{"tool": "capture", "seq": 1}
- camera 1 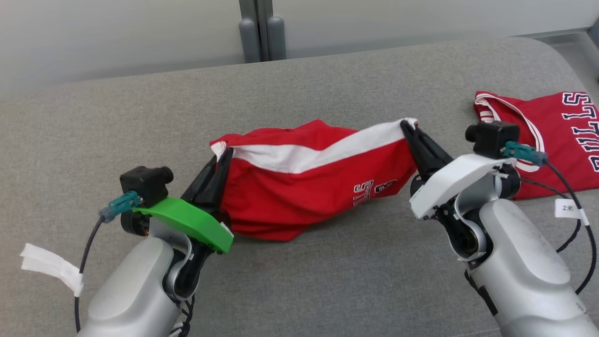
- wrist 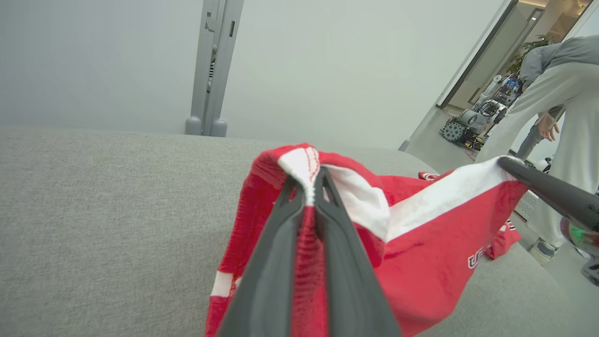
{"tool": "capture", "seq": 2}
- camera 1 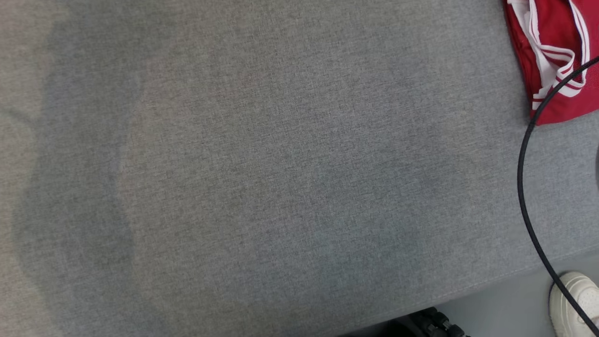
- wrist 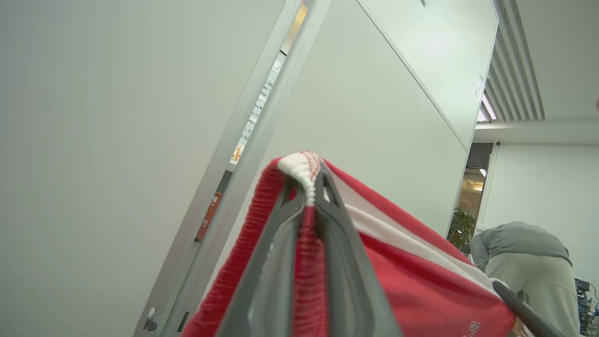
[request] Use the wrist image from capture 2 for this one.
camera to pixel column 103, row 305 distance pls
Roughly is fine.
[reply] 32 centimetres
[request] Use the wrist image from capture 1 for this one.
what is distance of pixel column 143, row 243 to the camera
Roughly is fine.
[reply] 19 centimetres
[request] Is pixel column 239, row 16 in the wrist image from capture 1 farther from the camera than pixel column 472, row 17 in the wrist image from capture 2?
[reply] nope
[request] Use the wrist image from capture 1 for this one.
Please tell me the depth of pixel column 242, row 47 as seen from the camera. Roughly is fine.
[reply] 57 centimetres
